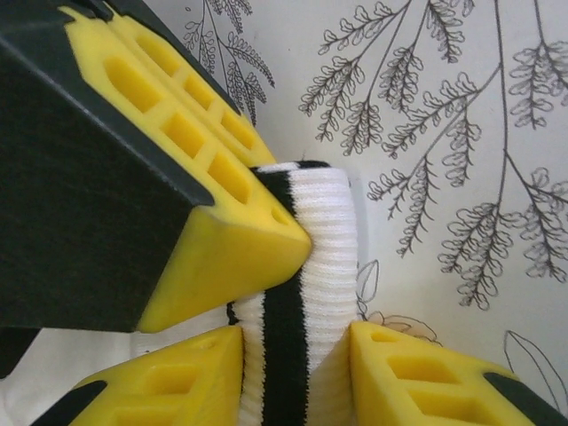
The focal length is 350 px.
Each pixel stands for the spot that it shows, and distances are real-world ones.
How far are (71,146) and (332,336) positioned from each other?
0.230 feet

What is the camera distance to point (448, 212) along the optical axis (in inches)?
3.41

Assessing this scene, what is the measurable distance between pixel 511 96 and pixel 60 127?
91mm

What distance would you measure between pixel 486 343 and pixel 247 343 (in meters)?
0.059

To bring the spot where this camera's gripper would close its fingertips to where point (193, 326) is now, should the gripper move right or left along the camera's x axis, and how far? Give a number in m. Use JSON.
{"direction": "left", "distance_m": 0.035}

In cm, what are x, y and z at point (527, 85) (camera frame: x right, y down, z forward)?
(5.6, -3.0, 7.9)

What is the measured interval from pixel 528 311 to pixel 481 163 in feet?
0.117

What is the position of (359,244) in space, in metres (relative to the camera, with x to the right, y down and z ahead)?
(0.020, 0.009, 0.097)

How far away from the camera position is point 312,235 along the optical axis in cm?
8.6

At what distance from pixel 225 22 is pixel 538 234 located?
117 mm

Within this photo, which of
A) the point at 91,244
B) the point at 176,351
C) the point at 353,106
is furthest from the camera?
the point at 353,106

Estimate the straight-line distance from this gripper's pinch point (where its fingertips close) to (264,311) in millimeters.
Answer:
14

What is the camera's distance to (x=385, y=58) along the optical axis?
0.312 ft

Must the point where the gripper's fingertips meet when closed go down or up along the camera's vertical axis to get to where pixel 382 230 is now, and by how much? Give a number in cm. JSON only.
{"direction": "up", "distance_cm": 3.0}

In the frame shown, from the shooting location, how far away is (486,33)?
83 mm

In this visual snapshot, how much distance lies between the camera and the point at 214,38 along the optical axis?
12.5cm

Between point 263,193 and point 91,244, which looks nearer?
point 91,244

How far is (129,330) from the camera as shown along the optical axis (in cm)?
6.8

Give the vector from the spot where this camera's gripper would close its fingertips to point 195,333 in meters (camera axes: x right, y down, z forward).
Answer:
(-0.034, 0.008, 0.028)

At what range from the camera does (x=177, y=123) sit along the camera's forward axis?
6.6 centimetres

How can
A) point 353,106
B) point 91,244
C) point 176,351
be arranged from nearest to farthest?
point 91,244 → point 176,351 → point 353,106

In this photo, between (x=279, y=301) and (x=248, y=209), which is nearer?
(x=248, y=209)

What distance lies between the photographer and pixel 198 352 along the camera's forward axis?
75 millimetres

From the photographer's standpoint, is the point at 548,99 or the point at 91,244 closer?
the point at 91,244

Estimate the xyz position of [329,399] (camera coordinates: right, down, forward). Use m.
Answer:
(0.011, 0.048, 0.088)

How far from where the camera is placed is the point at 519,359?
7.9cm

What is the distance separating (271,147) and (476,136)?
0.059m
